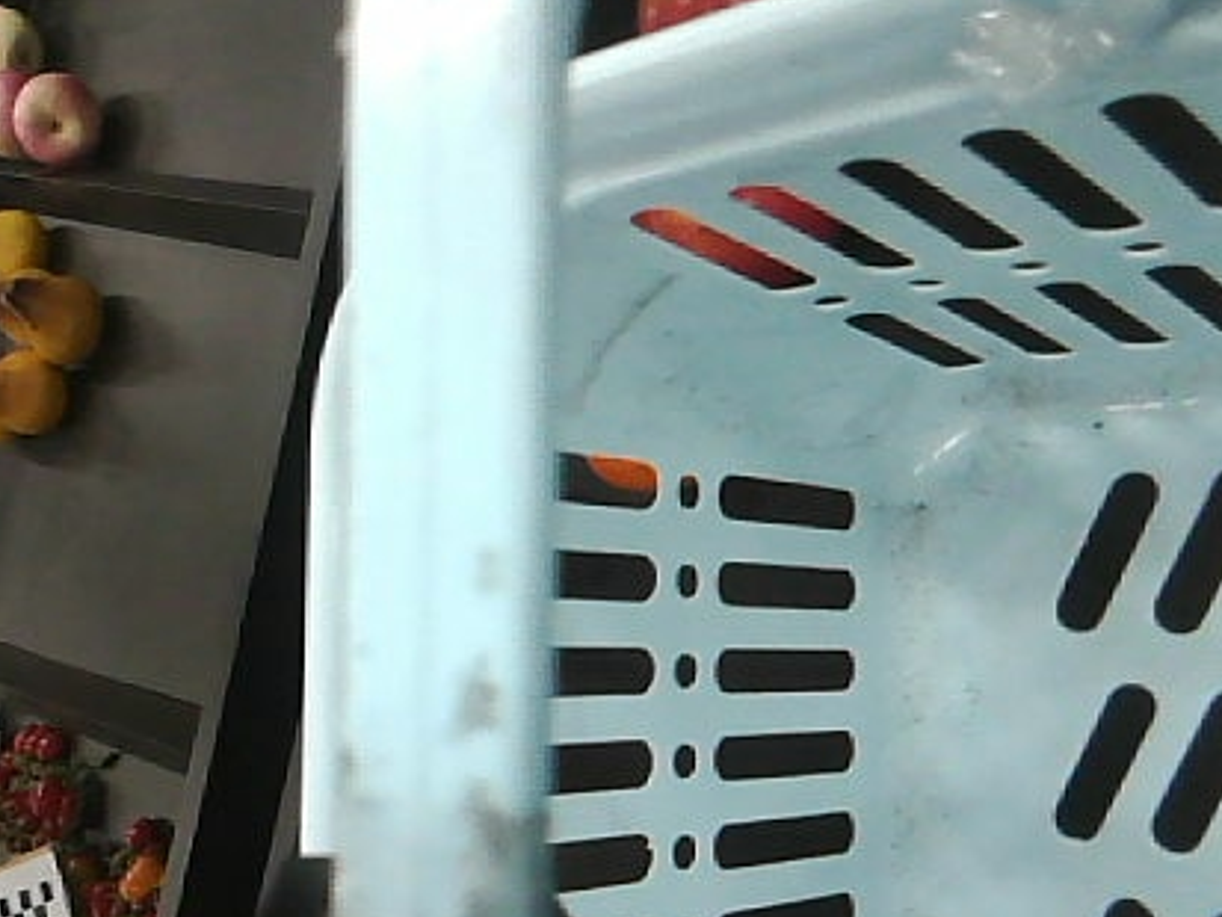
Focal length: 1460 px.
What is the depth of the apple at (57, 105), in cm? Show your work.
Physical span ≈ 7.6 cm
Edges: (57, 72), (57, 164)
Apparent span = 164 - 72 = 92 px
Depth = focal length · physical span / apparent span = 1460 · 7.6 / 92 = 120.6 cm
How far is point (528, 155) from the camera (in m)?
0.09
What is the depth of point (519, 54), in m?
0.09
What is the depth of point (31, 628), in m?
1.29
